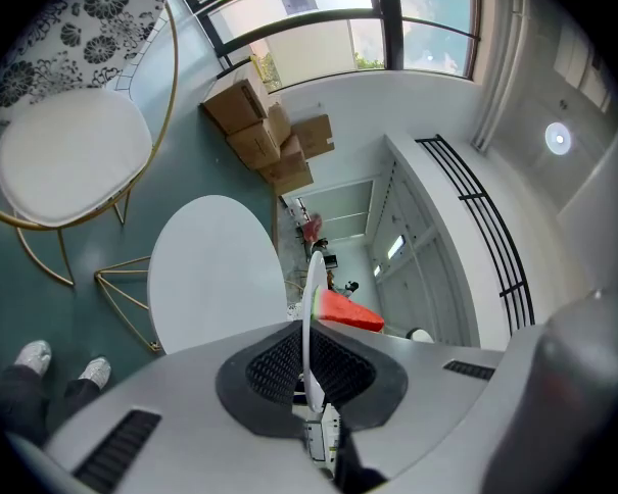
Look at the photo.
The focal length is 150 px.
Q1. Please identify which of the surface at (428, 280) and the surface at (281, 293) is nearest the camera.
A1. The surface at (281, 293).

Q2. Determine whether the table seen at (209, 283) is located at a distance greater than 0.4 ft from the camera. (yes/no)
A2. Yes.

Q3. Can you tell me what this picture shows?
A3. It is a wide-angle, tilted view of a room with a white oval table, a chair with a gold-coloured frame, stacked cardboard boxes by a window, and parts of a gripper in the foreground.

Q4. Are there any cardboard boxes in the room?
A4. Yes, several are stacked near the window.

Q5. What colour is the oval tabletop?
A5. White

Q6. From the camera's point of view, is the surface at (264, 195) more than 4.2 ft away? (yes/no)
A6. Yes.

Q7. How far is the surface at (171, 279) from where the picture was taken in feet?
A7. 0.6 ft.

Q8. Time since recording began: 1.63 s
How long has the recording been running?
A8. 1.63 seconds

